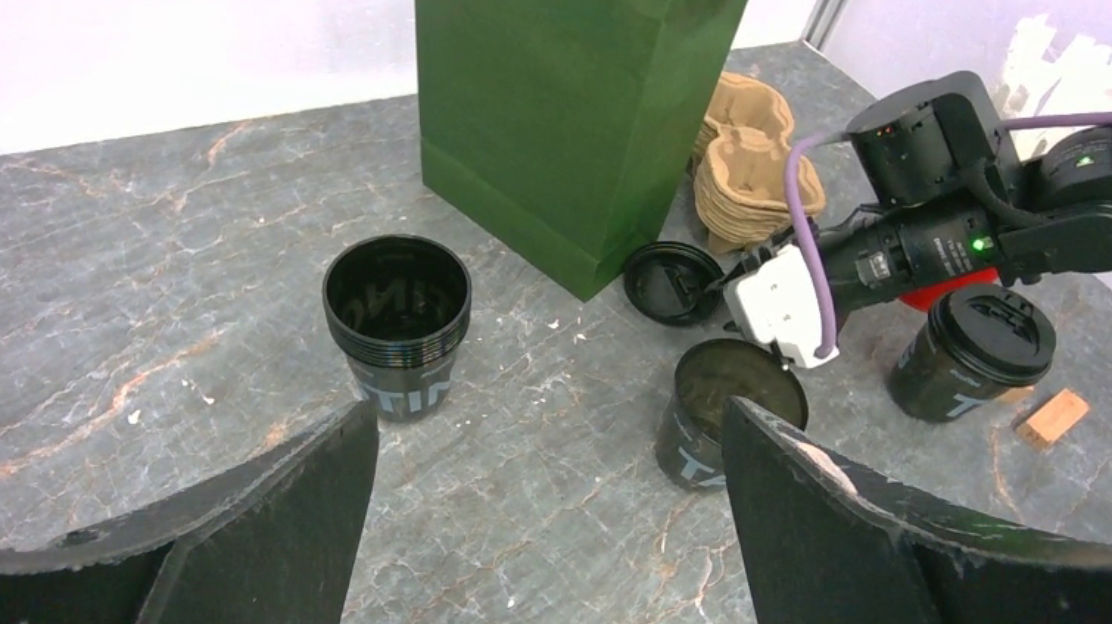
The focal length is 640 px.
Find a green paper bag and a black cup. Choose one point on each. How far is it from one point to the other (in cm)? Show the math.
Green paper bag: pixel (573, 65), depth ~ 41.3 cm
Black cup: pixel (399, 278), depth ~ 43.2 cm
Difference across the image ~ 18.1 cm
Depth difference = 43.2 - 41.3 = 1.9 cm
Total distance = sqrt(difference across the image**2 + depth difference**2) = sqrt(18.1**2 + 1.9**2) = 18.2 cm
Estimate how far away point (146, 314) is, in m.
0.49
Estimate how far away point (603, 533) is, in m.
0.43
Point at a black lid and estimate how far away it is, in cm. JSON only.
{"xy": [993, 325], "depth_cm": 46.6}
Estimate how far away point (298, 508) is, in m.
0.10
